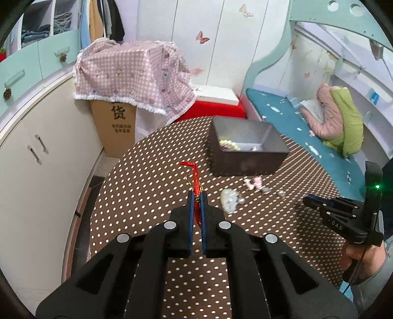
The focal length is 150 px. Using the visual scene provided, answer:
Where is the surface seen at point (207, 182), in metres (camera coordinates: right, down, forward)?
(0.019, 0.041, 0.263)

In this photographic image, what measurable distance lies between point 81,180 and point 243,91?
5.448ft

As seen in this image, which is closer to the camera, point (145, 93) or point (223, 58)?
point (145, 93)

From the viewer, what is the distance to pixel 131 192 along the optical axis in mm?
227

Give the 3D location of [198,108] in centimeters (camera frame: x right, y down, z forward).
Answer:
(1.5, -42.6, 122.2)

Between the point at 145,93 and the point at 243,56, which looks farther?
the point at 243,56

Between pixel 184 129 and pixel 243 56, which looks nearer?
pixel 184 129

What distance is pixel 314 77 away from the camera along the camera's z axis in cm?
116.3

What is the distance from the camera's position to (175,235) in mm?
68

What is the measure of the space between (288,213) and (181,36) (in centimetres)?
147.0

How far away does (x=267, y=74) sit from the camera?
1.253 meters

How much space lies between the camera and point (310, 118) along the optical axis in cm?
106.2

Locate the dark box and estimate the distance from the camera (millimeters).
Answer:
(246,152), 229 millimeters

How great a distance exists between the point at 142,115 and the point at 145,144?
0.602 meters

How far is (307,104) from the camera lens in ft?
3.571

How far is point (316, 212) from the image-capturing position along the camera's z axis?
23.1 centimetres

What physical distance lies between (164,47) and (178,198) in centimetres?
105.5

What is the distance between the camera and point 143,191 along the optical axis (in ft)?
0.763
